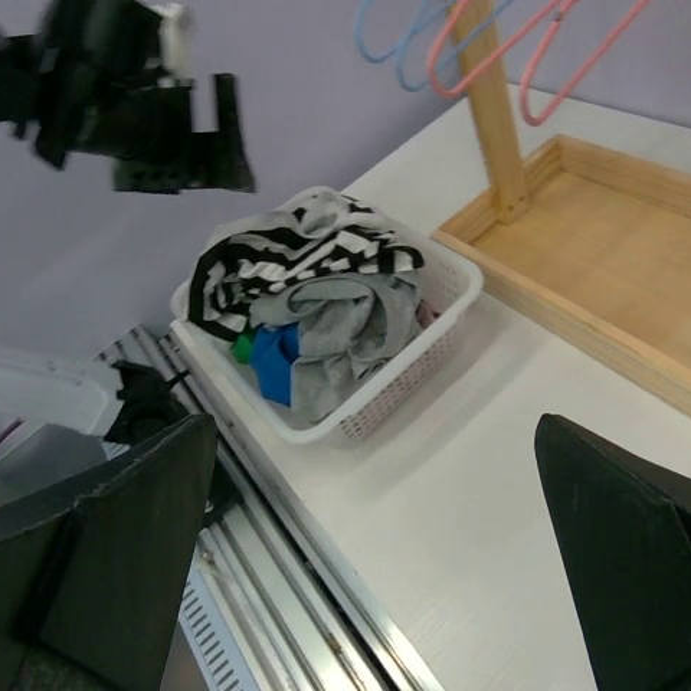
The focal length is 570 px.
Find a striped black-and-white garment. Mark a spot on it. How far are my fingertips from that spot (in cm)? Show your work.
Where the fingertips would meet: pixel (374, 425), depth ≈ 14.9 cm
Striped black-and-white garment: pixel (323, 233), depth ≈ 59.6 cm
Ahead = object depth - fingertip depth = 59.6 - 14.9 = 44.7 cm
Right of the fingertips ≈ -6.0 cm
Down from the fingertips ≈ -14.4 cm
Distance = √(ahead² + right² + down²) = √(44.7² + (-6.0)² + (-14.4)²) = 47.3 cm
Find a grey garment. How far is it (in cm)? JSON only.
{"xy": [357, 317], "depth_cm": 55.2}
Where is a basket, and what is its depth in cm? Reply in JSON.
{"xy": [451, 279], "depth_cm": 59.8}
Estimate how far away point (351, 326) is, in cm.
55.5
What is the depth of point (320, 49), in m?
0.84
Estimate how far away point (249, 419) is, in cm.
70.2
